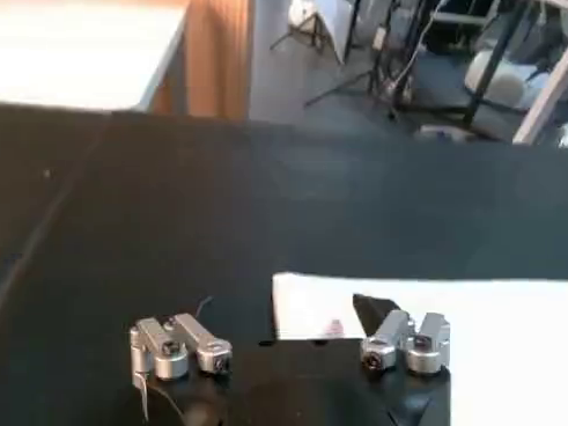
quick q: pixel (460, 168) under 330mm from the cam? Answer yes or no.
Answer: No
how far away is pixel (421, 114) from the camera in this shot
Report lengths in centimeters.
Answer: About 244.5cm
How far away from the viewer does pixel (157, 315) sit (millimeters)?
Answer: About 236mm
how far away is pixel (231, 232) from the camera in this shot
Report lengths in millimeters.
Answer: About 300mm
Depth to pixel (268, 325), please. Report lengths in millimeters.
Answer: About 241mm
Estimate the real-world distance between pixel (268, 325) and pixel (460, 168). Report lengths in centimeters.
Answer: About 29.2cm
